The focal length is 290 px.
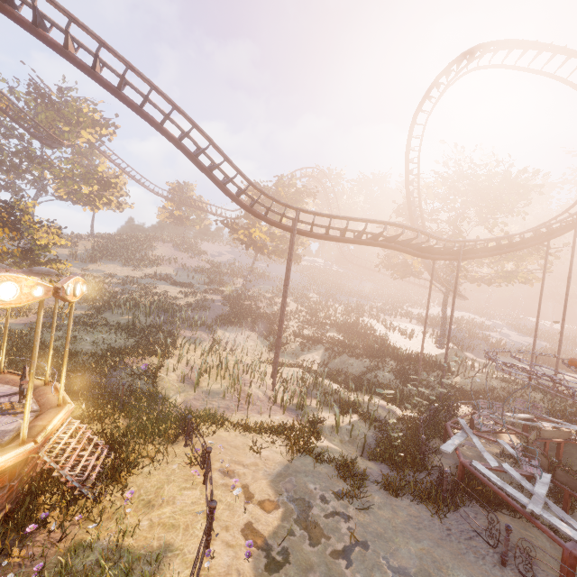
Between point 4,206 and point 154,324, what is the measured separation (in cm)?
1188

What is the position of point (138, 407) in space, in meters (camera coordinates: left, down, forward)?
(6.12, 4.83, 11.77)

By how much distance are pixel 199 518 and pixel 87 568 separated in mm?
2206

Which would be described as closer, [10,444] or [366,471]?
[10,444]

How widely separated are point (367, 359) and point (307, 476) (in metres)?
14.2

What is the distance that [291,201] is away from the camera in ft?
115

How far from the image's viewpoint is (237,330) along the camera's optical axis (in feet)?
82.2

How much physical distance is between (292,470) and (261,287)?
35.5 meters

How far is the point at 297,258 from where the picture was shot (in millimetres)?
35938

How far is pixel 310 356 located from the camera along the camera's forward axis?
23234 millimetres

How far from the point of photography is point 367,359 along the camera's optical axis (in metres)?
22.0

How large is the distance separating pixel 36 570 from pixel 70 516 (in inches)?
66.1

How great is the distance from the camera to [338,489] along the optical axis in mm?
8477

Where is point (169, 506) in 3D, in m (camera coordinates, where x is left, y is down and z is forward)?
(2.95, 5.38, 7.12)

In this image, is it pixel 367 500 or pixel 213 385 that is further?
pixel 213 385

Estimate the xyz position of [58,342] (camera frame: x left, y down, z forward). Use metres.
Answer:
(12.87, 3.00, 16.12)

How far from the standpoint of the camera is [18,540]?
19.4 feet

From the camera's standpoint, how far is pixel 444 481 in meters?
8.64

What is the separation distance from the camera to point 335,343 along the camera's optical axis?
24.3 m

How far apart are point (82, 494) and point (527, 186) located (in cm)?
3762

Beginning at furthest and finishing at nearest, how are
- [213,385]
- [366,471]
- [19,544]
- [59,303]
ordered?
[59,303], [213,385], [366,471], [19,544]

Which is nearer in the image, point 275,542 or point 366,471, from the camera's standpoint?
point 275,542

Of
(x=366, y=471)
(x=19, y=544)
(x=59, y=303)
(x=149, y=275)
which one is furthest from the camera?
(x=149, y=275)
